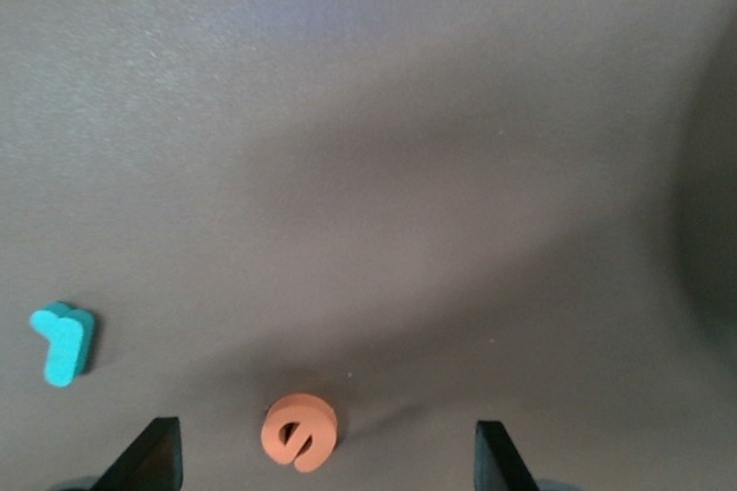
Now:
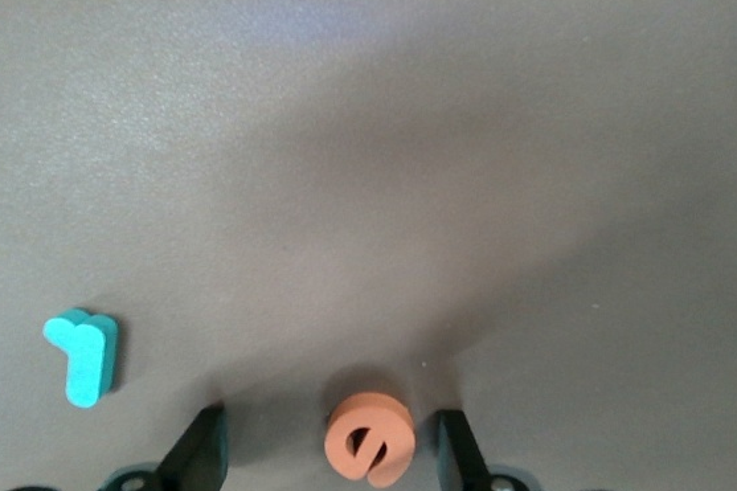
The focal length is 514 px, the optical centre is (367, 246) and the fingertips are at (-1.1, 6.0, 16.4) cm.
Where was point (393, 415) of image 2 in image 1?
[321, 414]
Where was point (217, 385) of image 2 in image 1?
[177, 376]
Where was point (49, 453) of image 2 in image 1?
[23, 422]
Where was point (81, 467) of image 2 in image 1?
[50, 436]
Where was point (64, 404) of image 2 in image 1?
[41, 382]
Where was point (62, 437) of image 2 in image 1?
[36, 409]
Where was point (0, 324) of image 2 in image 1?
out of view
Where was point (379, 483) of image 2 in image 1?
[303, 468]
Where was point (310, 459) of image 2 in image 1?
[247, 444]
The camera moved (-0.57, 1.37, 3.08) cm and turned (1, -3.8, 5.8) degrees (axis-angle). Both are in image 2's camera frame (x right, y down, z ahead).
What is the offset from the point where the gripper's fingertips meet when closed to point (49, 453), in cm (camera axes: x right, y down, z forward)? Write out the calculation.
Match in image 1: (23, 422)
Lens distortion: small
Without the rotation = (23, 422) rotated by (-1, 3.8, -5.8) degrees = (87, 456)
Shift in x = 87 - 49 = 38 px
Pixels from centre = 87 - 367 = -280 px
Depth = (focal length * move right - pixels from centre * move ahead) / shift = (514 * (-0.57) - (-280) * 3.08) / 38 = (-292.98 - (-862.4)) / 38 = 569.42 / 38 = 15.0 cm
Right of the camera = (x - centre x) * depth / focal length = (49 - 367) * 15.0 / 514 = -9.3 cm
Down from the camera = (y - centre y) * depth / focal length = (453 - 246) * 15.0 / 514 = 6.0 cm
Offset = (right, down, depth) - fingertips = (-9.3, 6.0, 15.0) - (-1.1, 6.0, 16.4) = (-8.2, 0.0, -1.4) cm
Between the fingers? no
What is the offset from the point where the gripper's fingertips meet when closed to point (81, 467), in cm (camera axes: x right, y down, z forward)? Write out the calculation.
Match in image 1: (50, 436)
Lens distortion: small
Without the rotation = (50, 436) rotated by (-1, 3.8, -5.8) degrees = (114, 468)
Shift in x = 114 - 81 = 33 px
Pixels from centre = 114 - 367 = -253 px
Depth = (focal length * move right - pixels from centre * move ahead) / shift = (514 * (-0.57) - (-253) * 3.08) / 33 = (-292.98 - (-779.24)) / 33 = 486.26 / 33 = 14.7 cm
Right of the camera = (x - centre x) * depth / focal length = (81 - 367) * 14.7 / 514 = -8.2 cm
Down from the camera = (y - centre y) * depth / focal length = (467 - 246) * 14.7 / 514 = 6.3 cm
Offset = (right, down, depth) - fingertips = (-8.2, 6.3, 14.7) - (-1.1, 6.0, 16.4) = (-7.1, 0.3, -1.7) cm
Between the fingers? no
